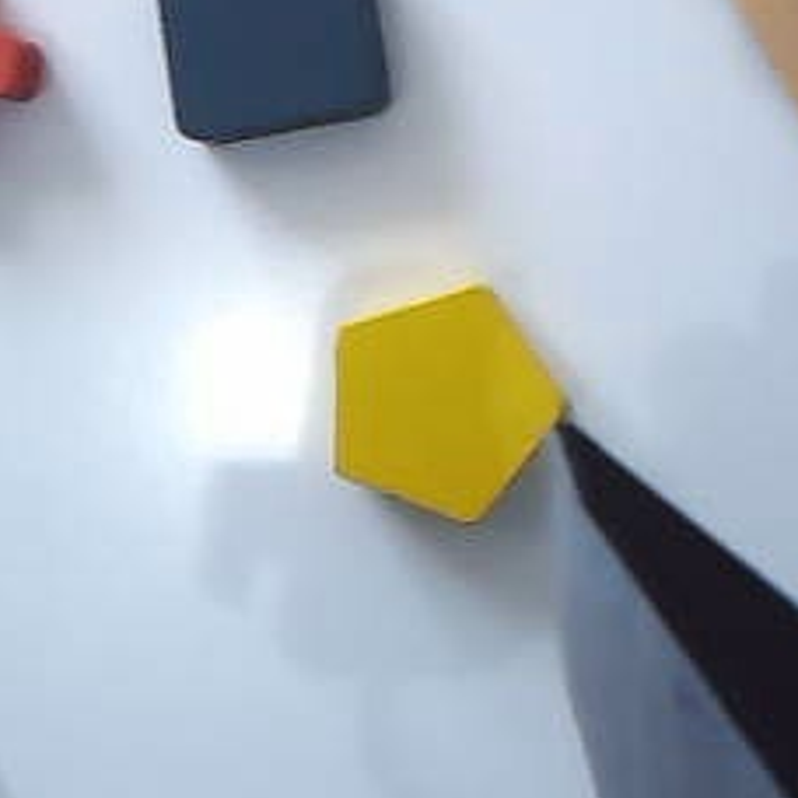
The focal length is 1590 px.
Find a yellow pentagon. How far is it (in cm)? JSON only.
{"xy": [453, 400], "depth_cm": 23.4}
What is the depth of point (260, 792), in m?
0.253
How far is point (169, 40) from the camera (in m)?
0.245
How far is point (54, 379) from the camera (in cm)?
26.3
